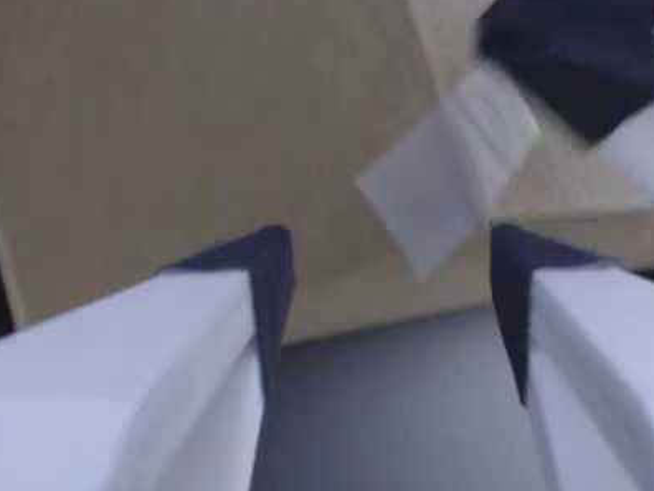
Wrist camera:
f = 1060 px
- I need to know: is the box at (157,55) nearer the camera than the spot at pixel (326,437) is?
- Yep
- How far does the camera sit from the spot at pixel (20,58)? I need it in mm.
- Approx. 234 mm
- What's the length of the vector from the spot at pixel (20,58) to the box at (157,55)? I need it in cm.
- Approx. 4.1 cm
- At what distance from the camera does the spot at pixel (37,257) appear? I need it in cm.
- Approx. 23.6 cm
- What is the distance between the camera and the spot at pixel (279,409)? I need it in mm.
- Approx. 302 mm
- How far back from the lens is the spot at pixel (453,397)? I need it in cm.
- Approx. 36.8 cm
